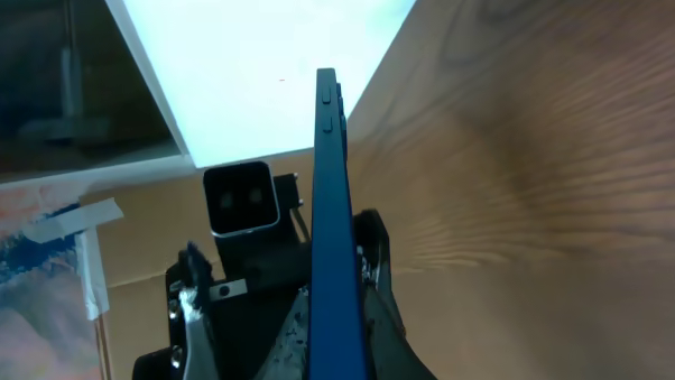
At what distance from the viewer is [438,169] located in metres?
0.52

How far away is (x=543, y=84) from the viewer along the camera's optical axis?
33.0 cm

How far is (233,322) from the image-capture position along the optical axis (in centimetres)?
18.8

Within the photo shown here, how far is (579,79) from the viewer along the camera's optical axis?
0.976 feet

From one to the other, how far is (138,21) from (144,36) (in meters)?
0.03

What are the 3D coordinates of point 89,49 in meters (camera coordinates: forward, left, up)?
(0.829, 0.586, 0.330)

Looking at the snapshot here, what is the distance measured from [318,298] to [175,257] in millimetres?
835

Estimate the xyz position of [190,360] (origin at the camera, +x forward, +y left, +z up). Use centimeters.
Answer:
(13.2, 5.4, -6.3)

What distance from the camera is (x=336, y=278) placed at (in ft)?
0.25

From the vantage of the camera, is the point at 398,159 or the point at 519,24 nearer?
the point at 519,24

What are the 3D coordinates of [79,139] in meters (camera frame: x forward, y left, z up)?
(0.810, 0.594, 0.116)

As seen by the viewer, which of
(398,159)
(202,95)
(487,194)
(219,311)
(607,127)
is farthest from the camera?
(398,159)

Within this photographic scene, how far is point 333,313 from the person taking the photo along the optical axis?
0.225 feet

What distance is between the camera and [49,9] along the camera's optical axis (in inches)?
32.18

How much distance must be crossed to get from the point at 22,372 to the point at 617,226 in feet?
3.39

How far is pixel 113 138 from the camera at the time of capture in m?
0.83

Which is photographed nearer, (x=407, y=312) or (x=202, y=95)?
(x=202, y=95)

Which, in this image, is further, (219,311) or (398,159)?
(398,159)

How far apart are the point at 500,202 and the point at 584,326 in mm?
140

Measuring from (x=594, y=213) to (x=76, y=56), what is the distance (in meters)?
1.03

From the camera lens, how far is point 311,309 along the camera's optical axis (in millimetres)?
70

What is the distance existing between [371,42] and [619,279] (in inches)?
16.69

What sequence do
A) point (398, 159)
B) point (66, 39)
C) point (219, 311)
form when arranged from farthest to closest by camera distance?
point (66, 39), point (398, 159), point (219, 311)
